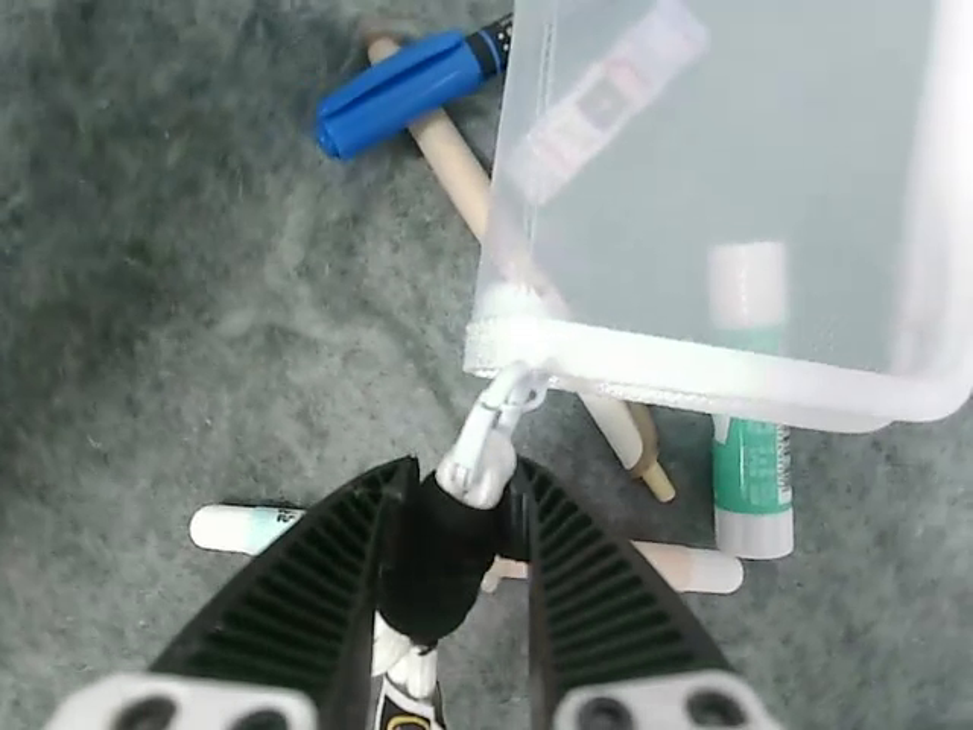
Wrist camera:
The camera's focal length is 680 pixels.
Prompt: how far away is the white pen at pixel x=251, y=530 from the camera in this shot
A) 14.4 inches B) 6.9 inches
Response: B

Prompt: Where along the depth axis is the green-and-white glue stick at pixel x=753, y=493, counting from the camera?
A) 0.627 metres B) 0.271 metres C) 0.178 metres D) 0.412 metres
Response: C

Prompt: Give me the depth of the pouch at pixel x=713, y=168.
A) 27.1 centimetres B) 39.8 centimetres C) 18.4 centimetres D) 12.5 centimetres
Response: C

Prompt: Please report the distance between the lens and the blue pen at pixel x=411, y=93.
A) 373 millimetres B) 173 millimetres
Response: B

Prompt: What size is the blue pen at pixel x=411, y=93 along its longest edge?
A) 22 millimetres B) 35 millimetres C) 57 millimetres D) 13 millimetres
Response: C

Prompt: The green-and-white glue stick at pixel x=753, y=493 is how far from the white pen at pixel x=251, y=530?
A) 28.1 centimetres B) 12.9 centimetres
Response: B

